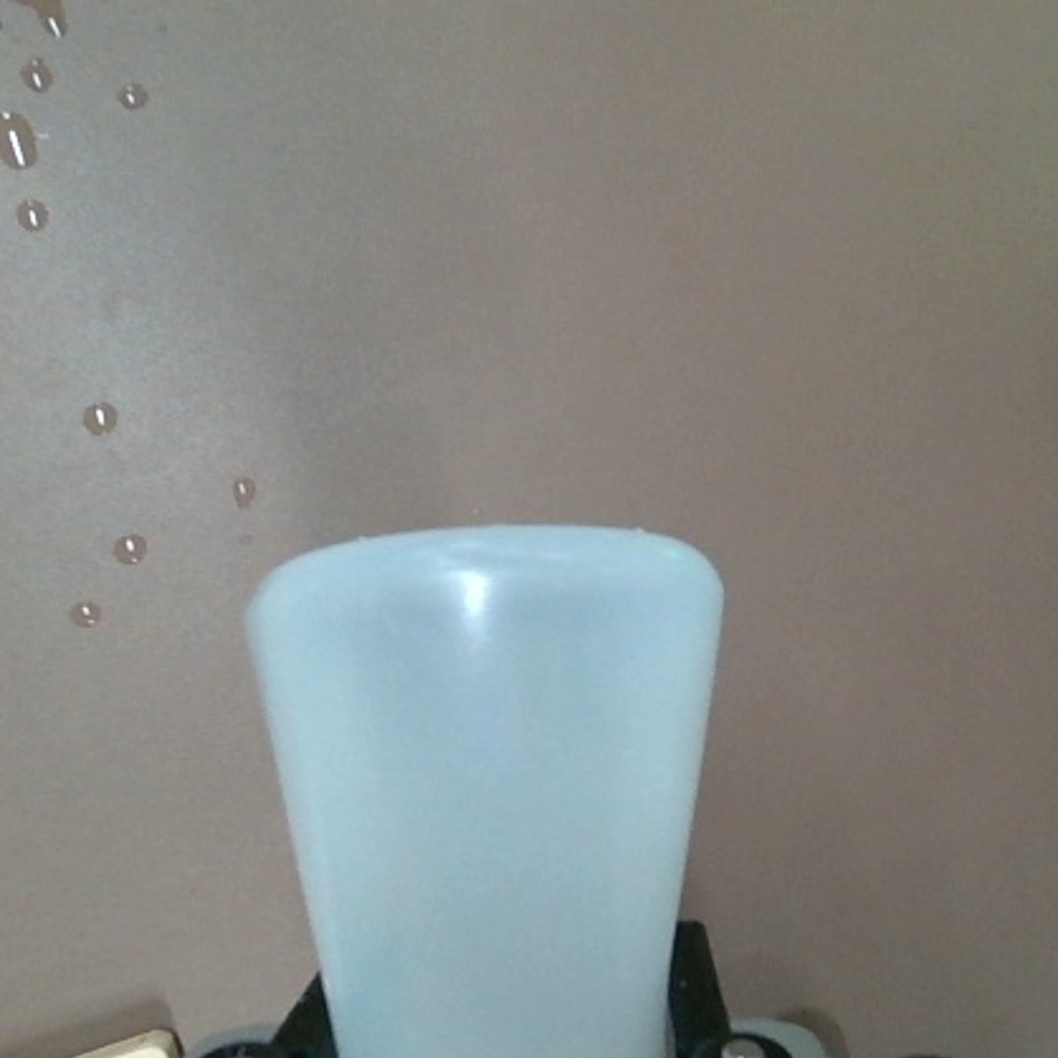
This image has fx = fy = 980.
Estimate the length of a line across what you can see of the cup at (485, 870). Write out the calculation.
True size ≈ 5.1 cm
Edge pixels: (299, 870), (682, 870)
Apparent size = 682 - 299 = 383 px
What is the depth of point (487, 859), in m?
0.118
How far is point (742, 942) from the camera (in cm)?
39.5
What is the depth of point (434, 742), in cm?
11.8
